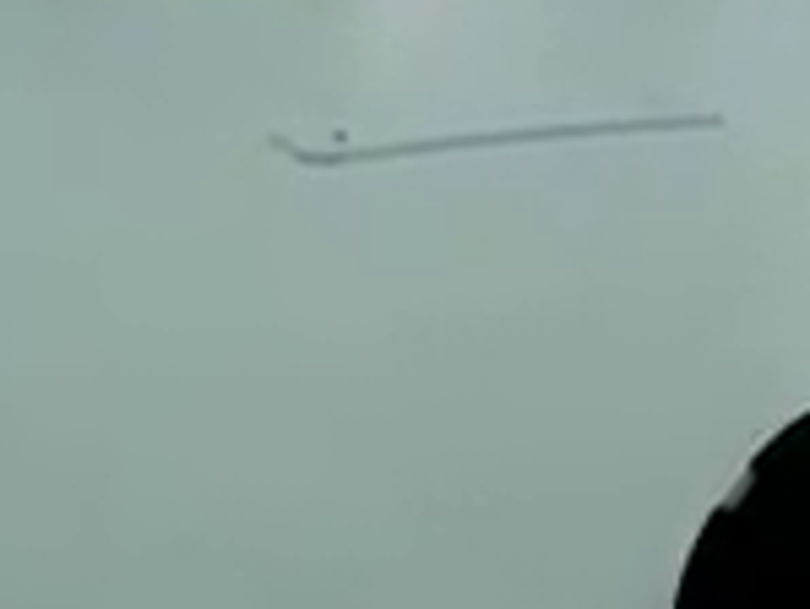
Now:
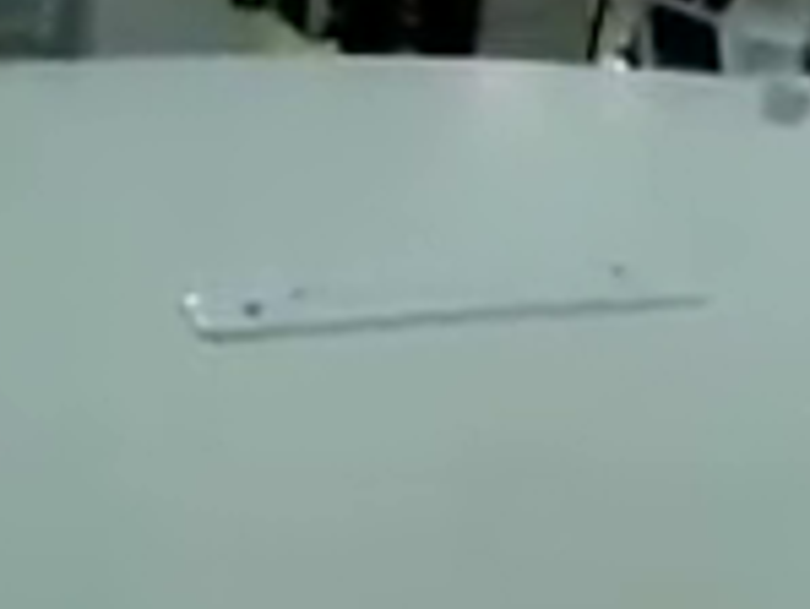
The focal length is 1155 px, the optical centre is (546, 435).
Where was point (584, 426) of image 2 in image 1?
[655, 216]
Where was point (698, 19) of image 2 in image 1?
out of view
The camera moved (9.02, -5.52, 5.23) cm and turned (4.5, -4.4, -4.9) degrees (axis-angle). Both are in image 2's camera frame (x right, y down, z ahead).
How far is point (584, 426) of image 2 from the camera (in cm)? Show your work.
Match in image 1: (655, 216)
Lens distortion: small
With the camera's turn undone = (655, 216) rotated by (-4.5, 4.4, 4.9) degrees = (758, 321)
Disparity in x = 758 − 584 = 174 px
Pixels from centre = 758 − 546 = 212 px
Depth = (focal length × move right − pixels from centre × move ahead) / disparity = (1155 × 9.02 − 212 × 5.23) / 174 = (10418.1 − 1108.76) / 174 = 9309.34 / 174 = 53.5 cm
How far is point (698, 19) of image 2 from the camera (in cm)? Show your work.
Match in image 1: out of view, so can't triangulate
Depth by eye ≈ 298.3 cm
